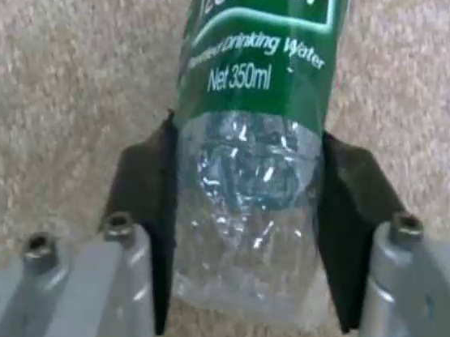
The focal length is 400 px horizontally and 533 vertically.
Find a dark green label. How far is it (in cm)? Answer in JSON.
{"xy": [269, 4], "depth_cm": 11.0}
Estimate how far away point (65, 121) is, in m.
0.157
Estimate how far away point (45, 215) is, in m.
0.148
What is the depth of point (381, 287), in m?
0.085
